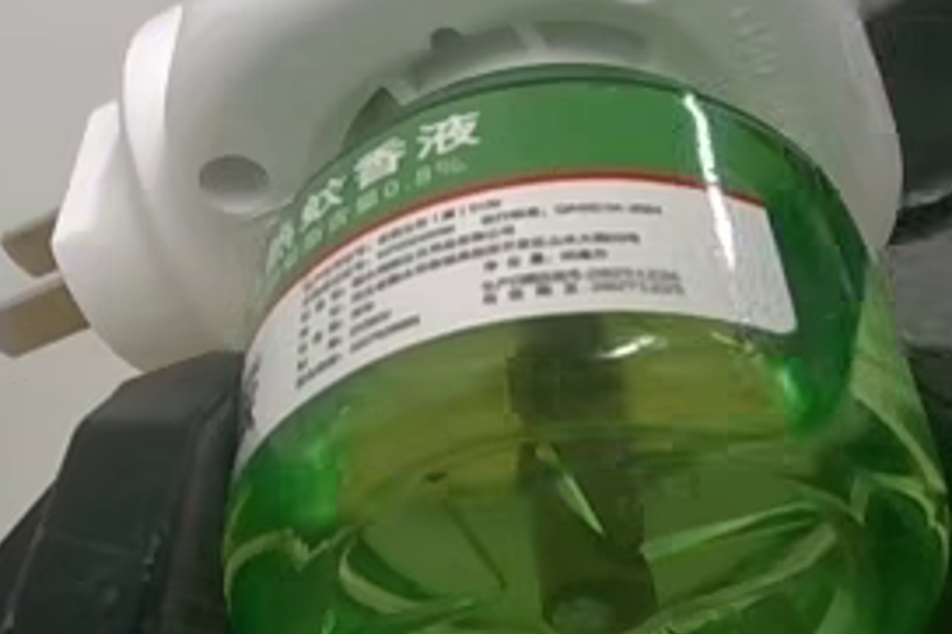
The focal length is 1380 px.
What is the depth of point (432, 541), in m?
0.072
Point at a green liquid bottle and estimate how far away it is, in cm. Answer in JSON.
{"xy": [593, 492], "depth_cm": 7.0}
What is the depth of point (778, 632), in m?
0.079
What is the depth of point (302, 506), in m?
0.071
